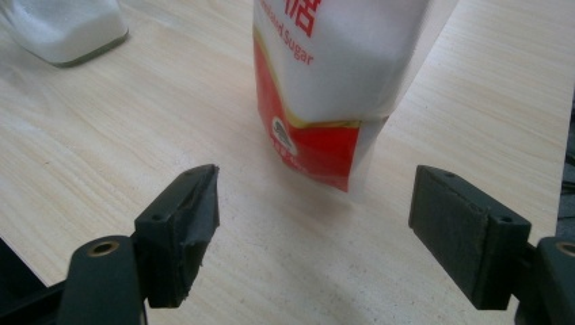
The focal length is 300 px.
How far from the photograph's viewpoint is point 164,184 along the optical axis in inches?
6.90

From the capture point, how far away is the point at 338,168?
0.430 ft

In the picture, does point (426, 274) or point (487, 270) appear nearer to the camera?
point (487, 270)

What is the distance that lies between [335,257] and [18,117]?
233mm

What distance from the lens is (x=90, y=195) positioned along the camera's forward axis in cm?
17.0

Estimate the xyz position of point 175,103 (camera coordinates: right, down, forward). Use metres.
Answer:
(-0.082, -0.043, 0.216)

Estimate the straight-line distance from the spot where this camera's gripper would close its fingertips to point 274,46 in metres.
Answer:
0.05

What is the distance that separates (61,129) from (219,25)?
0.533 feet

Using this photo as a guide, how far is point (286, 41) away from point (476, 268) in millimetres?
89

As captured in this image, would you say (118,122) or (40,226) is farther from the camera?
(118,122)

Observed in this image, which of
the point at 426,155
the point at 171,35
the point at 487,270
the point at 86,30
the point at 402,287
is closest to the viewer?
the point at 487,270

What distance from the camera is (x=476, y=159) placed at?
0.20 metres

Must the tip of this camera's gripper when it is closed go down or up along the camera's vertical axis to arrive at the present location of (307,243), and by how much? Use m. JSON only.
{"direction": "down", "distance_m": 0.037}

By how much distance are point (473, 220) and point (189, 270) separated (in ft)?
0.23

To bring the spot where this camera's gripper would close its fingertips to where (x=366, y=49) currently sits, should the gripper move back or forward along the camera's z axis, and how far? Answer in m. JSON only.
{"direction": "back", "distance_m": 0.026}

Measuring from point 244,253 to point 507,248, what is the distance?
116 millimetres

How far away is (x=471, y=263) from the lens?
0.239 feet

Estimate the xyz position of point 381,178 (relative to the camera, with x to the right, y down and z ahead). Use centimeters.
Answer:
(5.9, 1.0, 18.4)

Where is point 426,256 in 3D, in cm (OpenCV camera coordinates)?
(7.4, 5.0, 15.6)

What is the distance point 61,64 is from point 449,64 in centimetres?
32.8

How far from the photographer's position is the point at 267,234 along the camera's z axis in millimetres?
160

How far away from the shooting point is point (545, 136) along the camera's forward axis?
8.36 inches

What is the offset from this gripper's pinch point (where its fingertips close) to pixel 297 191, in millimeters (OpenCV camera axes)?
(-2, 11, 64)

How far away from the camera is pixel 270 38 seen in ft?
0.39

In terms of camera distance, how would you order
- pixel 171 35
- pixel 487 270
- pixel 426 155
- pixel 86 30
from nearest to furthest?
pixel 487 270, pixel 426 155, pixel 86 30, pixel 171 35

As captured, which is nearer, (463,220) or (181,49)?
(463,220)

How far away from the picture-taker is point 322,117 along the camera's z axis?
0.367 ft
